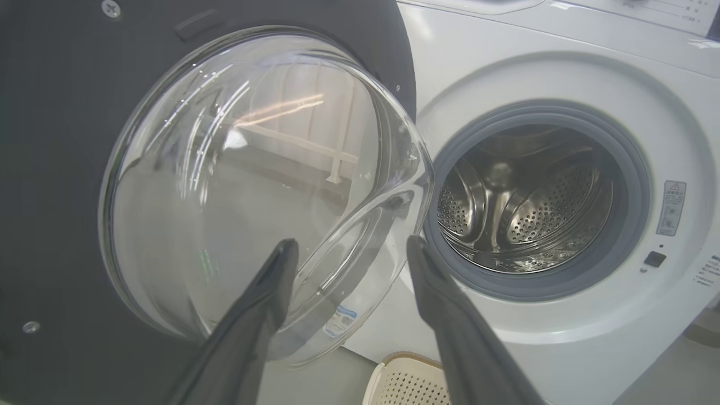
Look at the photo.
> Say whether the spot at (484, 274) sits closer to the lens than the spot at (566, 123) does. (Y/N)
N
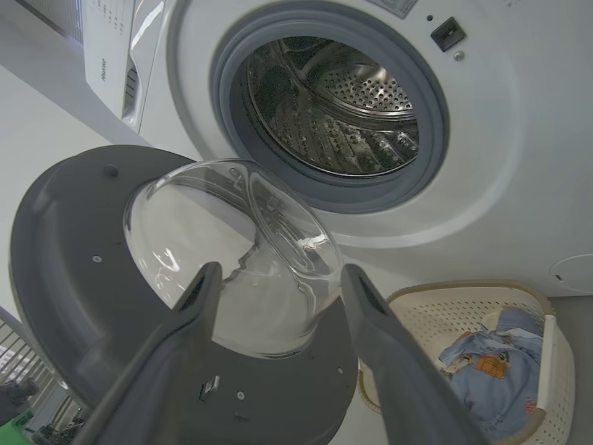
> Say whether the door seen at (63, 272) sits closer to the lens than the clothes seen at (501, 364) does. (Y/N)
Y
